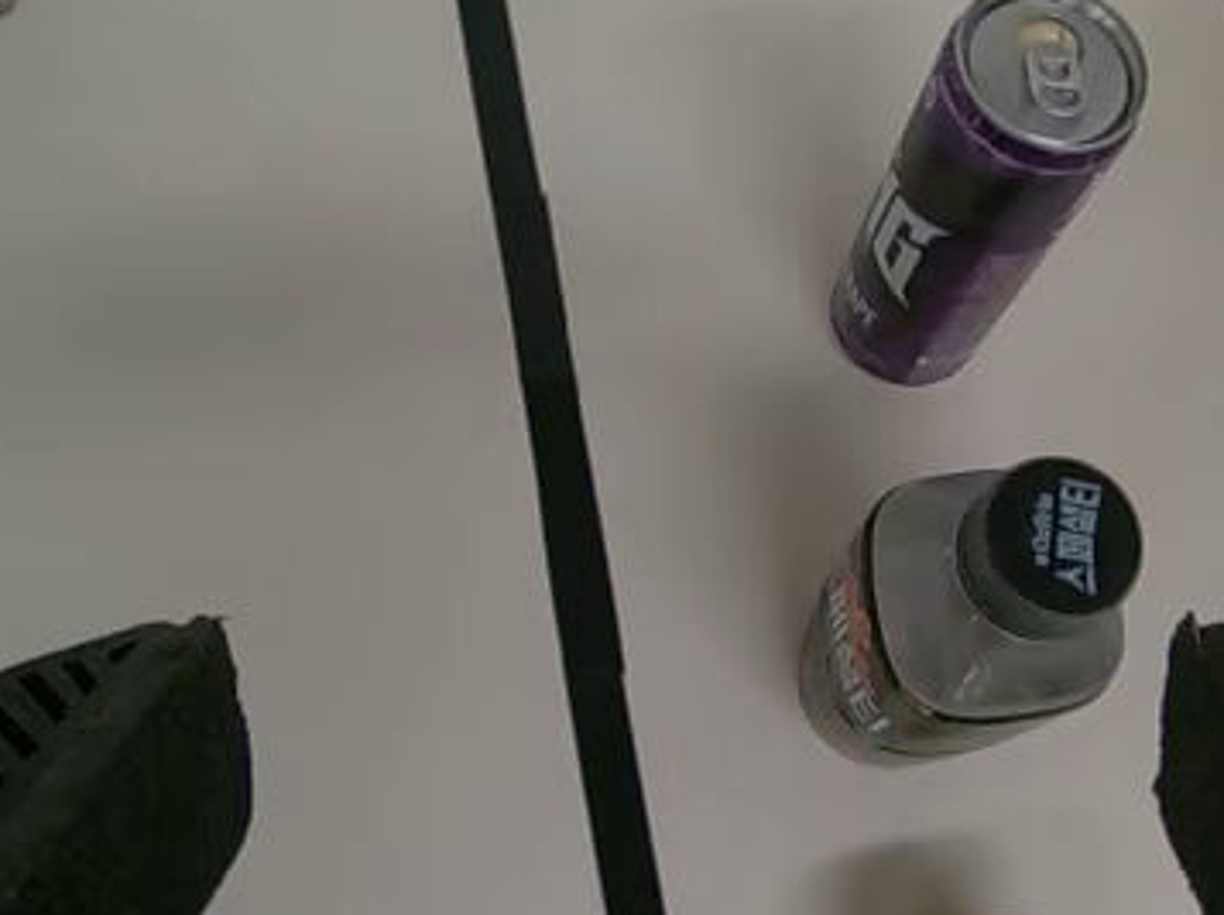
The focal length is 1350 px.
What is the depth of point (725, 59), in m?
0.518
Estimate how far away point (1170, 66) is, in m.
0.558
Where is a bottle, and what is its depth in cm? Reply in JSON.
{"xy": [961, 628], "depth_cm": 32.6}
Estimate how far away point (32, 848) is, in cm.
8.0
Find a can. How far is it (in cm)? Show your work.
Position in the image: (1040, 80)
Endpoints: (898, 142), (1064, 225)
Size in pixels = sqrt((1064 - 898)^2 + (225 - 142)^2) = 186 px
Actual size: about 5.3 cm
Depth = focal length * actual size / size in pixels = 1350 * 5.3 / 186 = 38.5 cm
